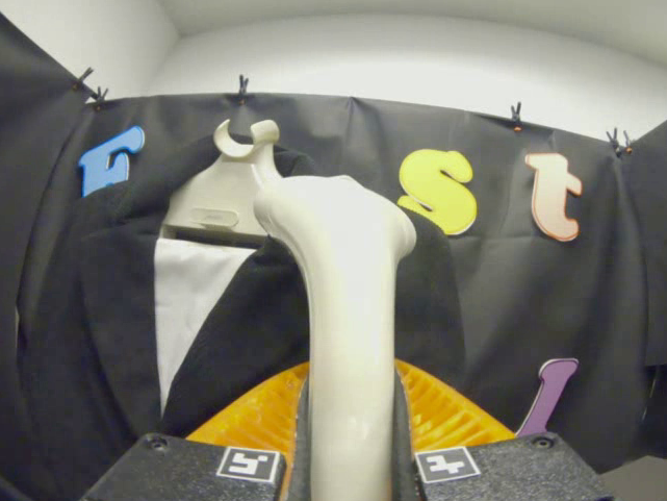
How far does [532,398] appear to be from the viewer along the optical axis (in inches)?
24.38

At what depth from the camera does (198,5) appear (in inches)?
56.66

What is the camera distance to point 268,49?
4.695ft

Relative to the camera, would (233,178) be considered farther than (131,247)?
Yes

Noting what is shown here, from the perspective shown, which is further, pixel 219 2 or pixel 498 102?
pixel 219 2

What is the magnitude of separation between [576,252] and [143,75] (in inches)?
89.44

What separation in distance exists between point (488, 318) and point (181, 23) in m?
2.483

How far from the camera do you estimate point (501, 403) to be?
61.7 cm

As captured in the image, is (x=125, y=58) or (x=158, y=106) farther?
(x=125, y=58)

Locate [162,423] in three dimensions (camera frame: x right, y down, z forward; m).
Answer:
(-0.117, 0.134, 0.181)

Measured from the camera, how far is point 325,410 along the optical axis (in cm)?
10.2

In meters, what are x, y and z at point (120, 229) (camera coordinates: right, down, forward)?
(-0.182, -0.018, 0.249)

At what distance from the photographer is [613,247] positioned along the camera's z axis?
69.1 cm

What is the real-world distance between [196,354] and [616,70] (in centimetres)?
183.7

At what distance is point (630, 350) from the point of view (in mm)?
598

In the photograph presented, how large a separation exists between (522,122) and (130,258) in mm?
1015

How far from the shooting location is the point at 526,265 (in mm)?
689
